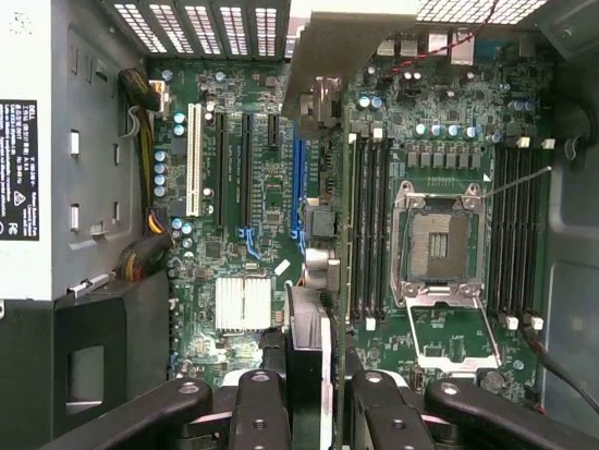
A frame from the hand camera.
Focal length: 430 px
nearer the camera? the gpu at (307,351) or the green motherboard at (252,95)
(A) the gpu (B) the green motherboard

(A)

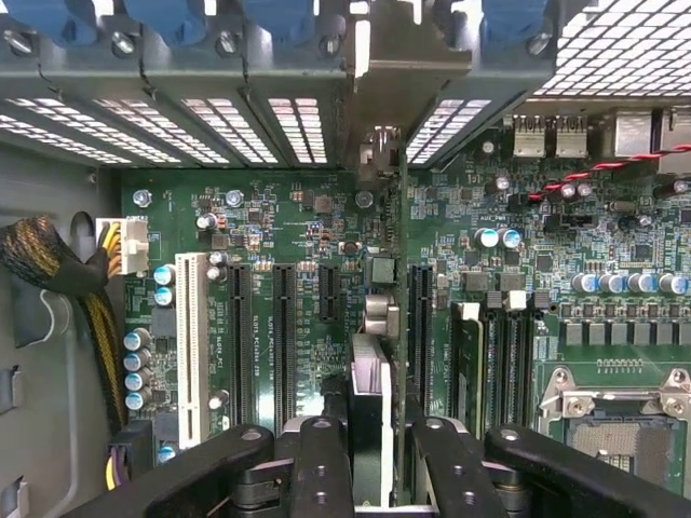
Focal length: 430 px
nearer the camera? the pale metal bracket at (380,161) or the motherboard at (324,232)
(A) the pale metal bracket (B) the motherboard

(A)

